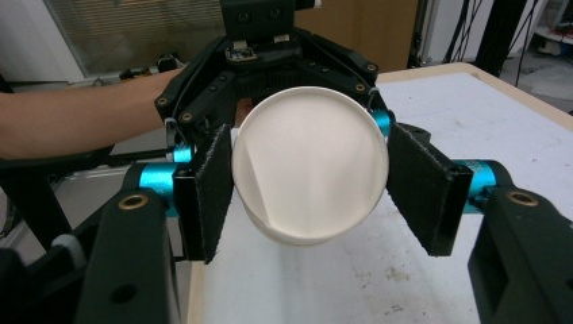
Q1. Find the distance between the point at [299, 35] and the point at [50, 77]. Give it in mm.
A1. Best guess: 2592 millimetres.

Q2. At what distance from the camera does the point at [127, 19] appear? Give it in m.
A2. The point at [127, 19] sits about 2.017 metres away.

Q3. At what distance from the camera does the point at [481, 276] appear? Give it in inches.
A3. Its depth is about 2.8 inches.

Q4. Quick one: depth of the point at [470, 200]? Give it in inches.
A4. The point at [470, 200] sits about 3.1 inches away.

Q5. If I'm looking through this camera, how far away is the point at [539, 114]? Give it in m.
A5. 0.450 metres.

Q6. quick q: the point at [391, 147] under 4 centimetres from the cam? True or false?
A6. False

